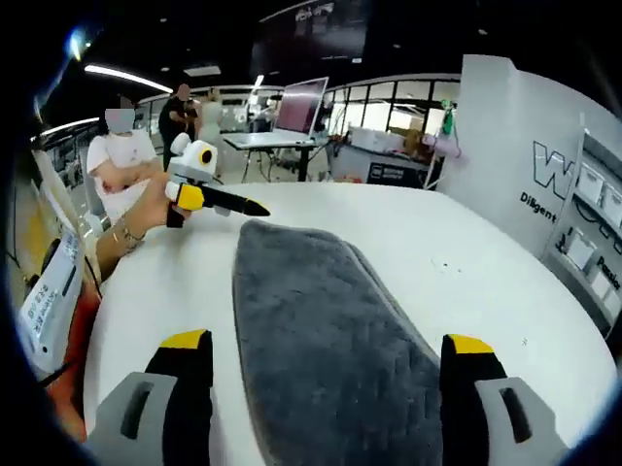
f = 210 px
If I'm looking through this camera, how far away is the point at 377,135, in inches? Answer: 78.6 inches.
Judge whether the point at 279,378 lies more than 3 inches away from the camera. Reply YES or NO. Answer: YES.
Now find how far the point at 357,116 is from the point at 397,74. Report lengths in inches. Answer: 73.7 inches.
What's the distance to the point at 283,252 from the camera position, in inches? Answer: 9.9 inches.
Please determine how far apart the point at 283,252 and the point at 286,380 are. Report lengths in inches. Answer: 6.0 inches.
Tell me the distance between the point at 377,135 and the point at 351,384. Report lengths in inches. Answer: 92.2 inches.
